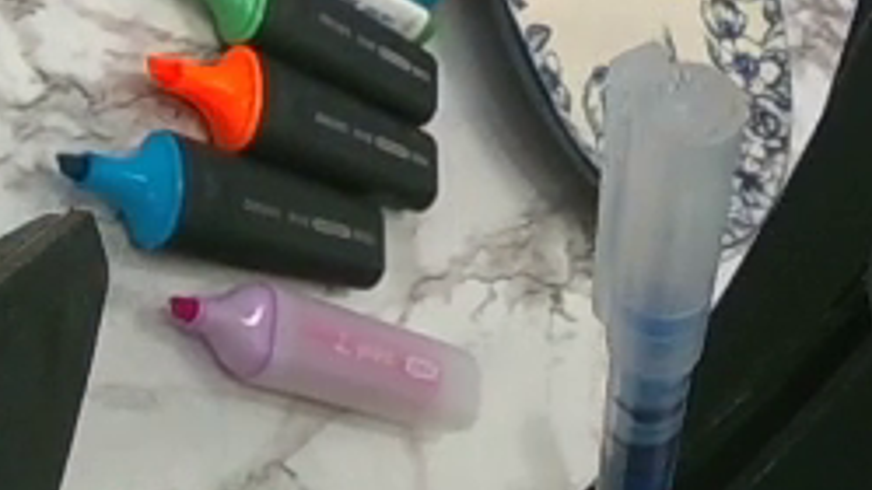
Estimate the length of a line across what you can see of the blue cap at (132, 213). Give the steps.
Actual span ≈ 2.0 cm
Edges: (120, 160), (140, 248)
Span in pixels = sqrt((140 - 120)^2 + (248 - 160)^2) = 90 px
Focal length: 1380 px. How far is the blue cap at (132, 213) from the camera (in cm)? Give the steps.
Distance from the camera = focal length * actual span / span in pixels = 1380 * 2.0 / 90 = 30.7 cm
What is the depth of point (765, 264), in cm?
19.8
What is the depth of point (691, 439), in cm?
19.9
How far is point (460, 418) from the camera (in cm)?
38.0
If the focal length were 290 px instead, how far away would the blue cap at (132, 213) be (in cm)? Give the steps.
Distance from the camera = focal length * actual span / span in pixels = 290 * 2.0 / 90 = 6.4 cm
